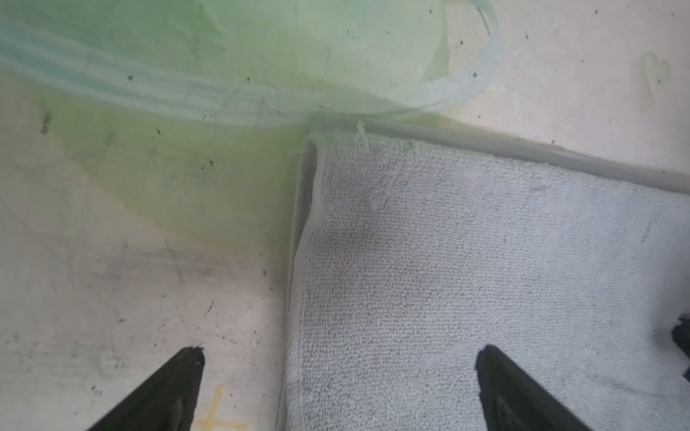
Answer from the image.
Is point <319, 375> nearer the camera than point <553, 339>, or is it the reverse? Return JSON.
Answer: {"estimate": "point <319, 375>"}
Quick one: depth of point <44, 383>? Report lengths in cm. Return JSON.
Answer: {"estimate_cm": 10.9}
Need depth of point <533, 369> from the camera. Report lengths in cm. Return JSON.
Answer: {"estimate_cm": 16.8}
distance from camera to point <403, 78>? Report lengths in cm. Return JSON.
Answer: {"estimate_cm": 15.4}
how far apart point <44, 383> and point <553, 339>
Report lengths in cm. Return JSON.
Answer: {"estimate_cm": 24.4}
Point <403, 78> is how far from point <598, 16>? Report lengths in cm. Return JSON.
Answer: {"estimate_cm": 17.1}
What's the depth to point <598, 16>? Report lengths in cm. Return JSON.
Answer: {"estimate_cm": 20.2}
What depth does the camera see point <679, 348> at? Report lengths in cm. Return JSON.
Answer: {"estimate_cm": 21.4}
